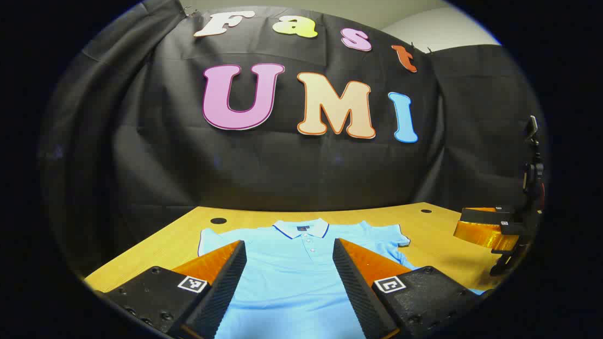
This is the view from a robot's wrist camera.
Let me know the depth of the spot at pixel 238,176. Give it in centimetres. The depth is 59.8cm.
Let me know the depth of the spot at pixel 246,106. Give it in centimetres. The depth is 57.5cm.
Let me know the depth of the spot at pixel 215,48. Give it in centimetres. The depth is 53.5cm.
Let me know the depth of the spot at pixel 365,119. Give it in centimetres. The depth is 64.3cm.
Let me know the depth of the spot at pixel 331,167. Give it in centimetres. The depth is 64.7cm.
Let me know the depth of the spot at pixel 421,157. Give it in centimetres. The depth is 70.3cm.
